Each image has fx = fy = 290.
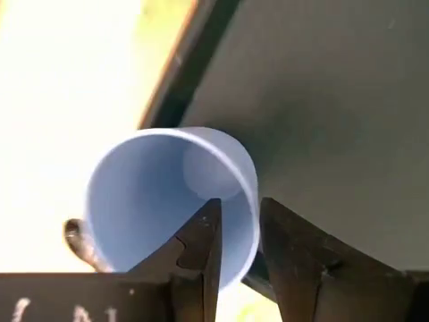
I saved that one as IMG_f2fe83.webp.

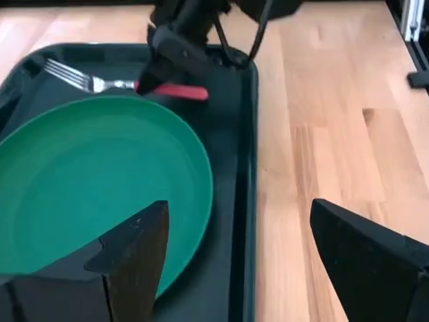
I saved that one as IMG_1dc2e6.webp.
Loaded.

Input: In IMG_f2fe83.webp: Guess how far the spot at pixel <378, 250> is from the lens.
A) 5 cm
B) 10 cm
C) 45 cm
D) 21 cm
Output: D)
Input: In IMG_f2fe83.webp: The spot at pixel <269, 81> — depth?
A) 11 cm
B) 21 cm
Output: B)
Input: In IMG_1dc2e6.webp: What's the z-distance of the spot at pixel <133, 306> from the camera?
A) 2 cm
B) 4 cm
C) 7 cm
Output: C)
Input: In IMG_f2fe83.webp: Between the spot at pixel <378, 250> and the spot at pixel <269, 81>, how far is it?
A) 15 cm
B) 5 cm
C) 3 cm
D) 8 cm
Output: A)
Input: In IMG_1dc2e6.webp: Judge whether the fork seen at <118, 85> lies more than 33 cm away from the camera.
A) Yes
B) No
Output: A)
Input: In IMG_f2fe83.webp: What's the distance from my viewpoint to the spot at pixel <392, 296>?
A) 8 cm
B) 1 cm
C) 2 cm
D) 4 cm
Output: D)
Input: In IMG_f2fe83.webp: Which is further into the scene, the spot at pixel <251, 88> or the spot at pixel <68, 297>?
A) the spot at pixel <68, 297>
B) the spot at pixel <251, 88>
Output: B)
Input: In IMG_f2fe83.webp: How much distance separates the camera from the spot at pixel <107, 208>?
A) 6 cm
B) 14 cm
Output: B)
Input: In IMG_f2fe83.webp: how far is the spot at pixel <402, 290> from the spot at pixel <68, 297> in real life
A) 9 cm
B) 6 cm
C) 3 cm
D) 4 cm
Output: D)
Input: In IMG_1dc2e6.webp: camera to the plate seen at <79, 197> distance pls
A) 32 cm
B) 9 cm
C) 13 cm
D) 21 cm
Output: A)
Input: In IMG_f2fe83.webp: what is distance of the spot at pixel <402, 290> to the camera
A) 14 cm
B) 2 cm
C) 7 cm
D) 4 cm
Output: D)
